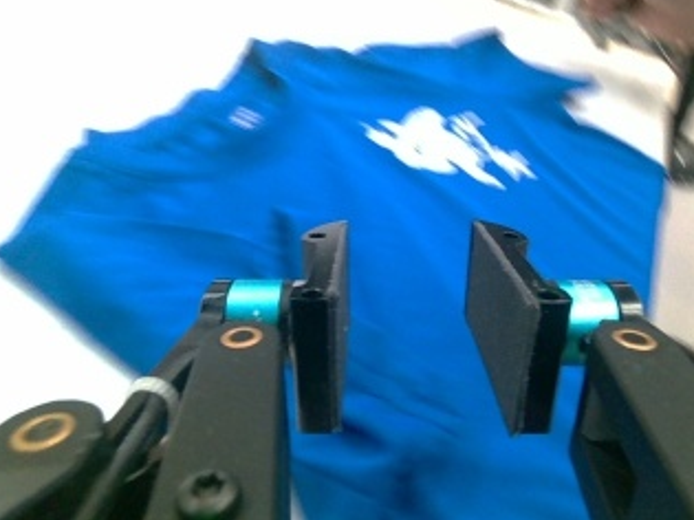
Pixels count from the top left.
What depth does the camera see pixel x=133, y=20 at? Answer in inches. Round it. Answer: 13 in
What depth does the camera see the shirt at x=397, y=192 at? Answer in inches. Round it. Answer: 10 in
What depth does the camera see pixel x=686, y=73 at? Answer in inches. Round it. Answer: 15 in
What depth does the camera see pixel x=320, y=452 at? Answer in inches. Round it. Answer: 6 in
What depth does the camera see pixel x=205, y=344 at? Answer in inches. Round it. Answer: 3 in
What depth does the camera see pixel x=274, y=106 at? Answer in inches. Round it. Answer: 11 in
